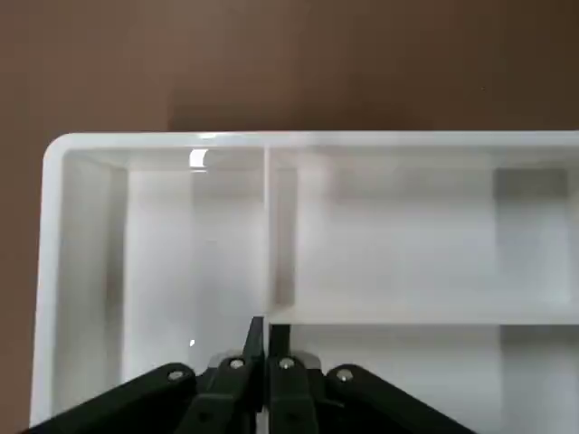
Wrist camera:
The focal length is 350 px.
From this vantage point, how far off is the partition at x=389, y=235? Roughly 6.9 in.
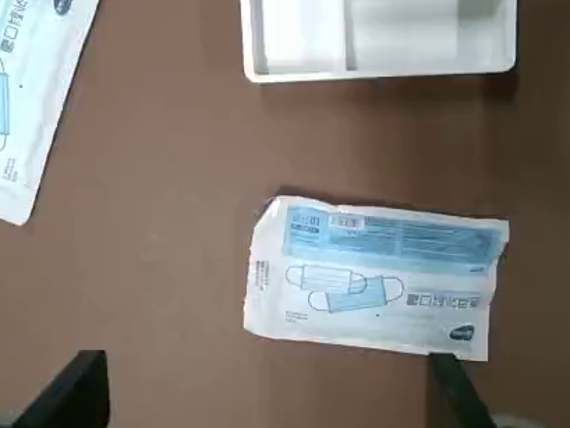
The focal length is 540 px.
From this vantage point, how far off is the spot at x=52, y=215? Roughly 21.0 in.
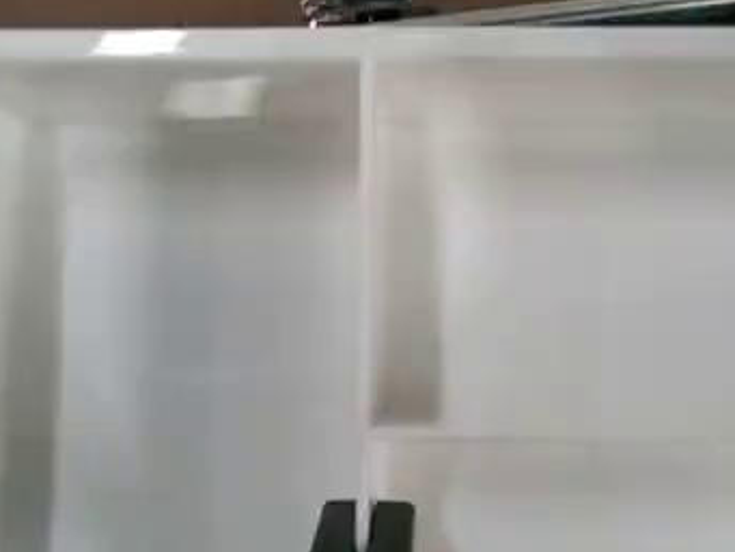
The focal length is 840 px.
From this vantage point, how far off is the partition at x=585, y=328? Roughly 6.8 in.
